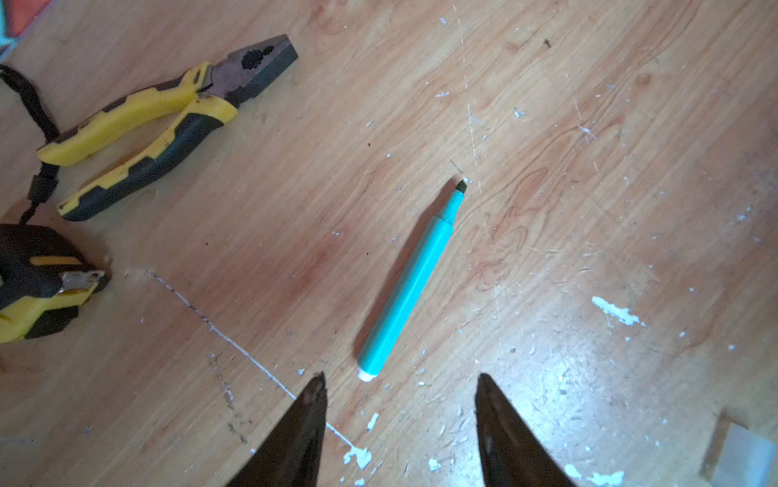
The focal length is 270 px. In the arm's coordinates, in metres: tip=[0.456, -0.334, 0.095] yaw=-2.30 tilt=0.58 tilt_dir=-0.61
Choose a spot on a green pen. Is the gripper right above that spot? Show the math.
Green pen: at (411, 287)
Where the gripper would land: (402, 335)
Gap right in the image ≈ 0.006 m
Gap up in the image ≈ 0.029 m
Image right, in the arm's axes = (cos(yaw), sin(yaw)) = (cos(-2.30), sin(-2.30)) = (-0.666, -0.746)
Image up, in the arm's axes = (-sin(yaw), cos(yaw)) = (0.746, -0.666)
Move = gap right × image right + gap up × image up = 0.006 × (-0.666, -0.746) + 0.029 × (0.746, -0.666) = (0.018, -0.024) m
Goal = tip + move = (0.456, -0.334) + (0.018, -0.024) = (0.474, -0.358) m
Length of the move = √(0.018² + (-0.024)²) = 0.030 m
Lined up (within 0.02 m)? 0.030 ≥ 0.02, so no
